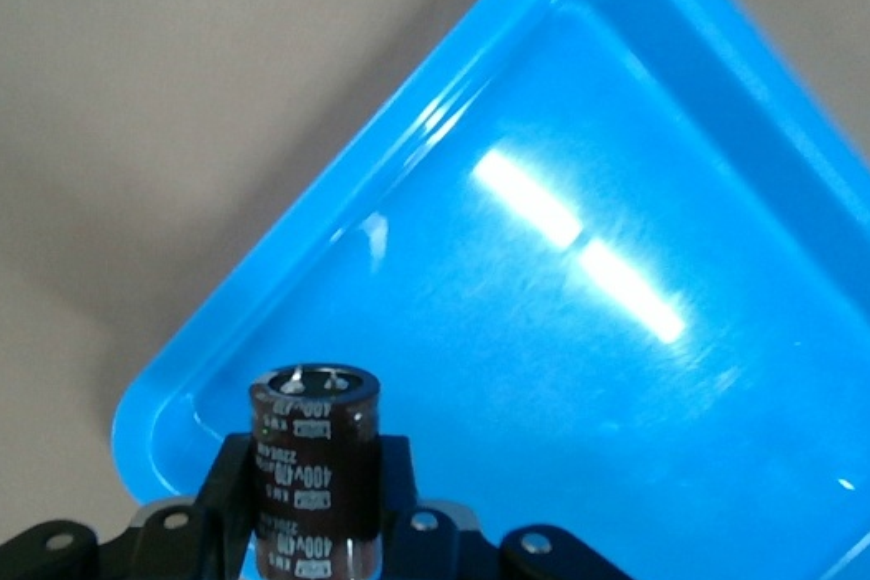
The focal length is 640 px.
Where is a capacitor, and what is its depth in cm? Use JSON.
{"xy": [315, 476], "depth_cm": 13.2}
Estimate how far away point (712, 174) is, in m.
0.246
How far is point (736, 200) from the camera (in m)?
0.250
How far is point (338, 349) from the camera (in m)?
0.244
